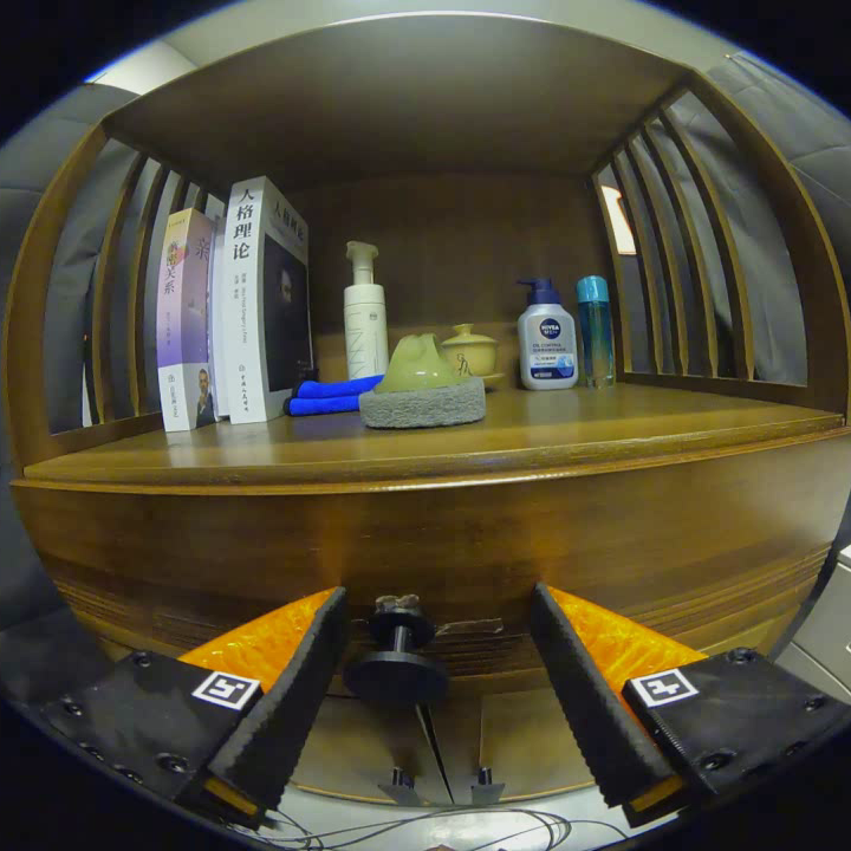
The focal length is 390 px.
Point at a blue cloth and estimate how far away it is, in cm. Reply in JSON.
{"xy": [344, 388], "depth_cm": 31.5}
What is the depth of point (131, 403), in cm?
27.0
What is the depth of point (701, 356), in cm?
30.2
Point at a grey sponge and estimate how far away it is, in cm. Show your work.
Position in the image: (443, 405)
Edges: (361, 414), (483, 398)
Apparent size = √((483 - 361)² + (414 - 398)²) = 123 px
Real size ≈ 6.8 cm
Depth = focal length · real size / apparent size = 390 · 6.8 / 123 = 21.6 cm
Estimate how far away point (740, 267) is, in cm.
21.2
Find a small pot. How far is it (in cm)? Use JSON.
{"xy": [469, 350], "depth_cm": 37.9}
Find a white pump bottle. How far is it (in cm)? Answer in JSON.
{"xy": [365, 326], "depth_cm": 36.1}
